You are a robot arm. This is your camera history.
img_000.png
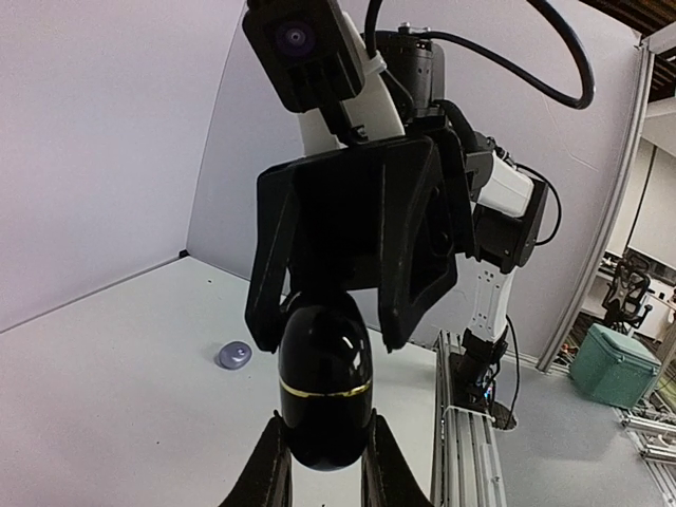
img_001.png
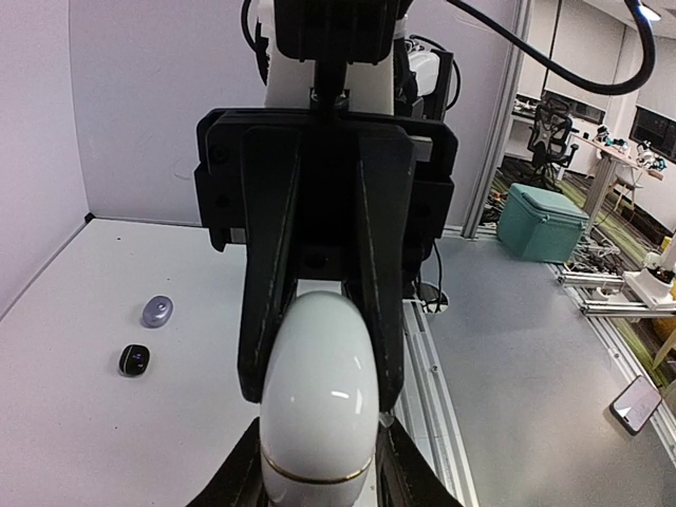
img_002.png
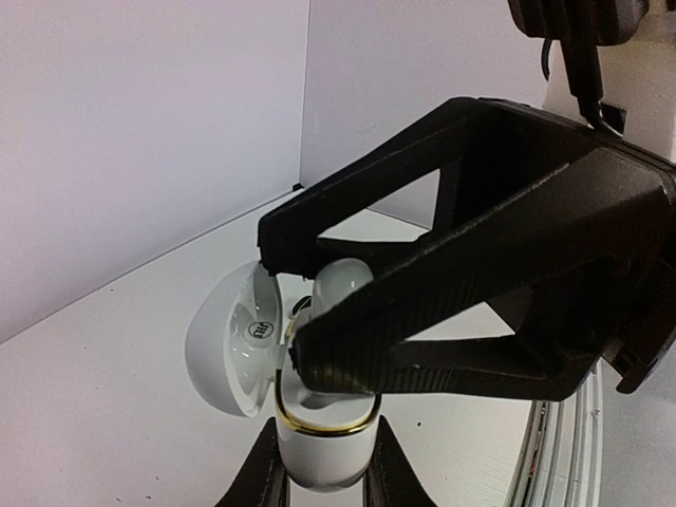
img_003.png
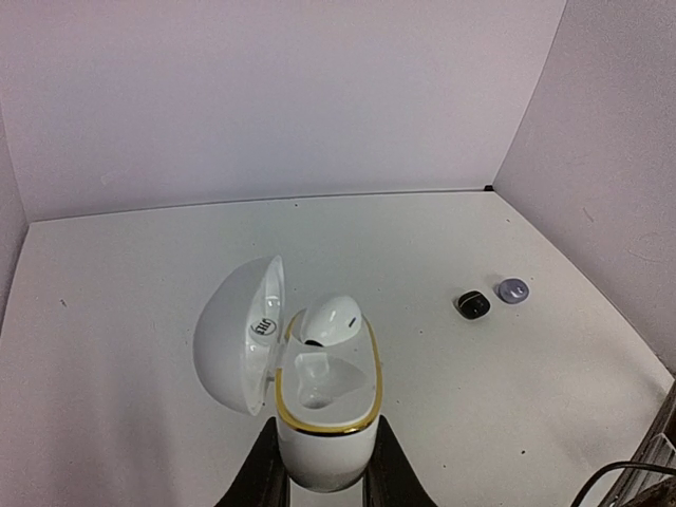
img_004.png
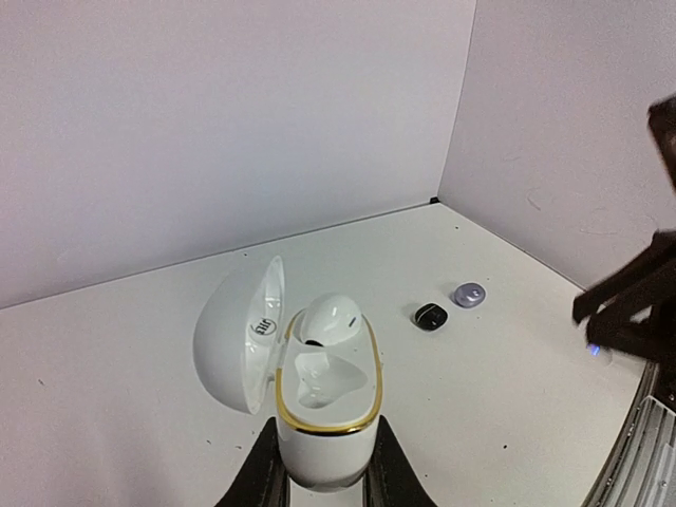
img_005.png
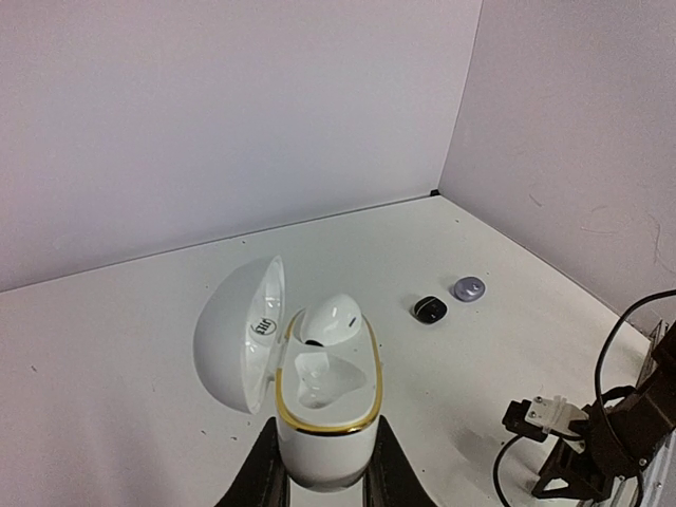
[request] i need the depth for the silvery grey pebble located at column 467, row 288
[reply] approx. 610 millimeters
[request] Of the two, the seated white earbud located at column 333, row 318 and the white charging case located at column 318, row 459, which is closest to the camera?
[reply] the white charging case
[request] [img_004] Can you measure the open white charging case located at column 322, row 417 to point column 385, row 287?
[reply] approx. 591 millimeters
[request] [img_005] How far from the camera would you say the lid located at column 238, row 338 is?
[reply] approx. 77 millimeters
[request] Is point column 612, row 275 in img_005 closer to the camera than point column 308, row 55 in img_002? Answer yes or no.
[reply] yes
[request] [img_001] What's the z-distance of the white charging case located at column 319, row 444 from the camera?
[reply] approx. 51 millimeters
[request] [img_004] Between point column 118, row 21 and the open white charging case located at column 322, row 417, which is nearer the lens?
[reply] the open white charging case located at column 322, row 417
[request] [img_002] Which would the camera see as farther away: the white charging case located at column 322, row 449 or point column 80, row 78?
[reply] point column 80, row 78
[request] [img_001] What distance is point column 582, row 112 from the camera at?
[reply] approx. 4226 millimeters
